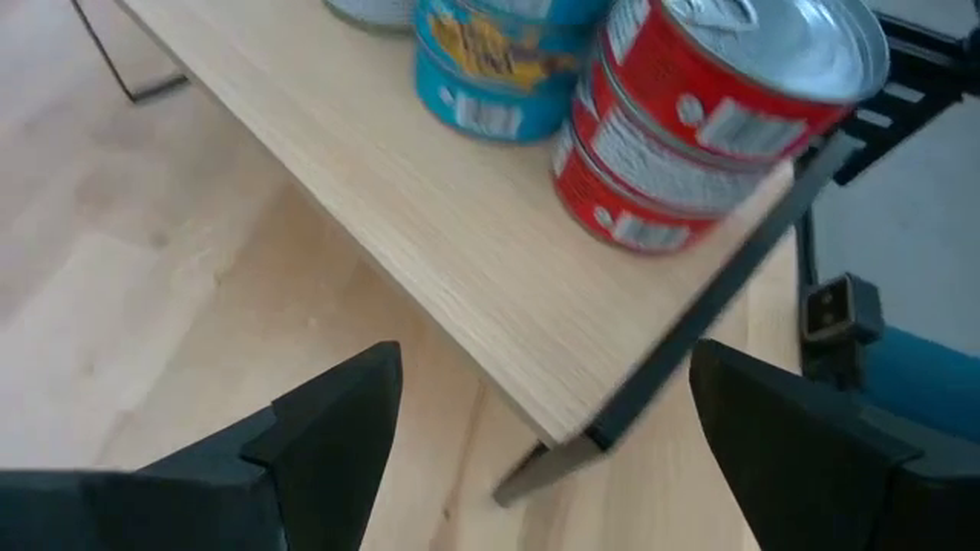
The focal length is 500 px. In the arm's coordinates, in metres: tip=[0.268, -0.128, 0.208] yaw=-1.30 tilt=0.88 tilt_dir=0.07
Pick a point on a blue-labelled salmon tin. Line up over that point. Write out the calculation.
Blue-labelled salmon tin: pixel (495, 114)
Where the gripper would land: (428, 488)
Error right in the image ≈ 0.003 m
Error up in the image ≈ 0.134 m
Image right, in the arm's axes = (cos(yaw), sin(yaw)) = (cos(-1.30), sin(-1.30)) = (0.267, -0.964)
Image up, in the arm's axes = (-sin(yaw), cos(yaw)) = (0.964, 0.267)
Move = error right × image right + error up × image up = 0.003 × (0.267, -0.964) + 0.134 × (0.964, 0.267) = (0.130, 0.033) m
Target = tip + move = (0.268, -0.128) + (0.130, 0.033) = (0.398, -0.095) m
Distance to move = √(0.130² + 0.033²) = 0.134 m
Lined up to begin with (within 0.02 m)? 0.134 ≥ 0.02, so no
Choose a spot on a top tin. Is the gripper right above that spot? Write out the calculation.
Top tin: pixel (804, 45)
Where the gripper would land: (428, 488)
Error right in the image ≈ 0.086 m
Error up in the image ≈ 0.105 m
Image right, in the arm's axes = (cos(yaw), sin(yaw)) = (cos(-1.30), sin(-1.30)) = (0.267, -0.964)
Image up, in the arm's axes = (-sin(yaw), cos(yaw)) = (0.964, 0.267)
Move = error right × image right + error up × image up = 0.086 × (0.267, -0.964) + 0.105 × (0.964, 0.267) = (0.124, -0.055) m
Target = tip + move = (0.268, -0.128) + (0.124, -0.055) = (0.392, -0.183) m
Distance to move = √(0.124² + (-0.055)²) = 0.136 m
Lined up (within 0.02 m)? 0.136 ≥ 0.02, so no
